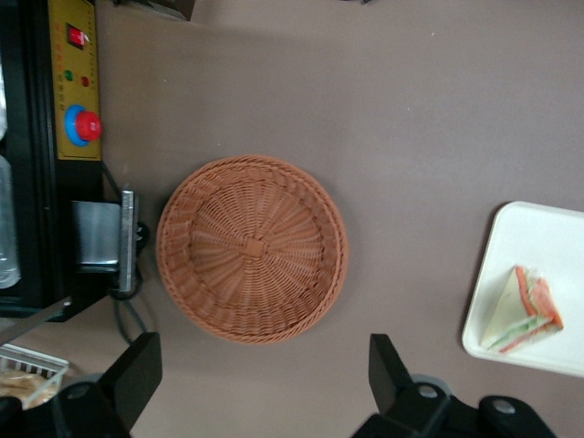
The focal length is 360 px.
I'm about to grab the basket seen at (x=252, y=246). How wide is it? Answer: 29.0 centimetres
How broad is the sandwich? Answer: 9.2 centimetres
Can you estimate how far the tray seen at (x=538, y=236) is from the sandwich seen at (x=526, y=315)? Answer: 14.2 centimetres
